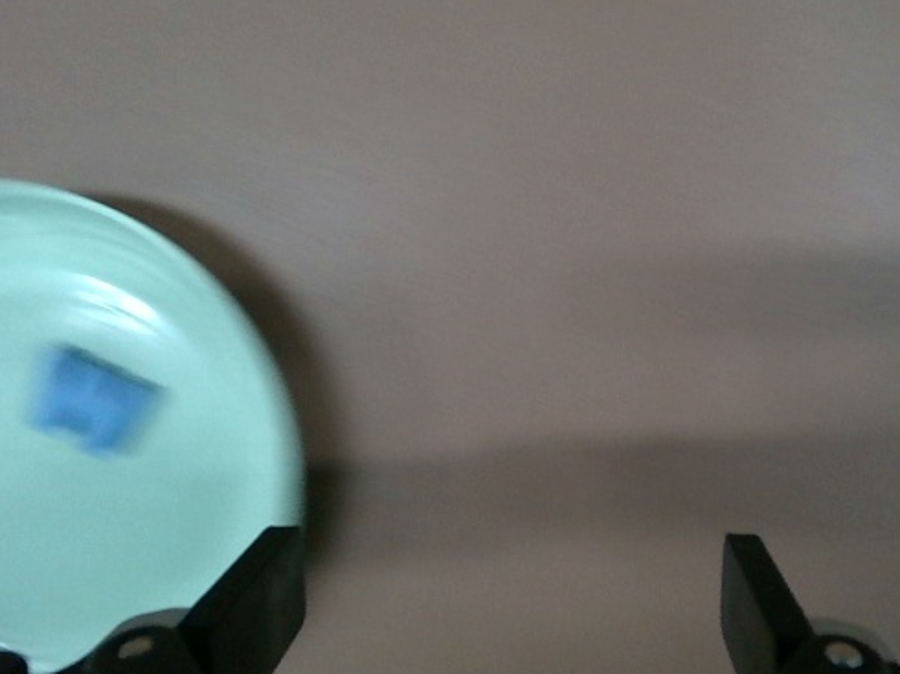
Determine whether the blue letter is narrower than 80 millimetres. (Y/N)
Y.
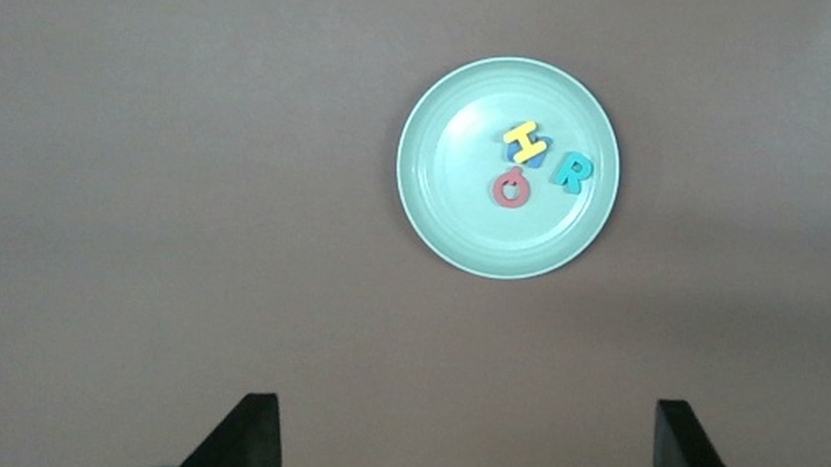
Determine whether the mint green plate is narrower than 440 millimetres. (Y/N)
Y.
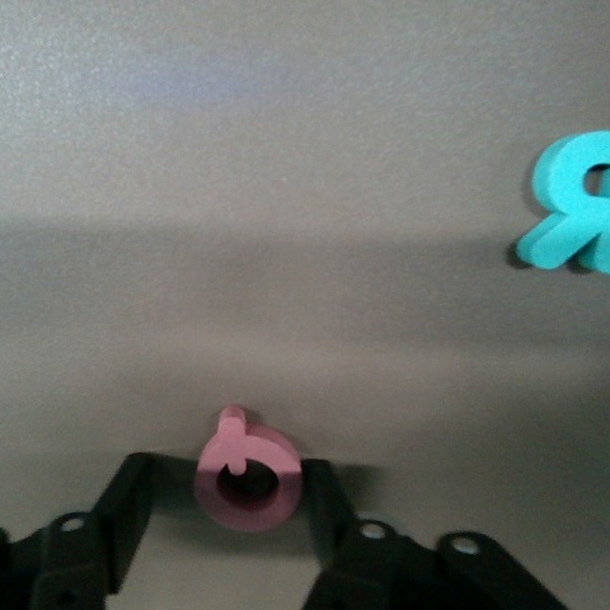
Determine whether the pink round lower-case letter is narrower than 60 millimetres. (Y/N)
Y.
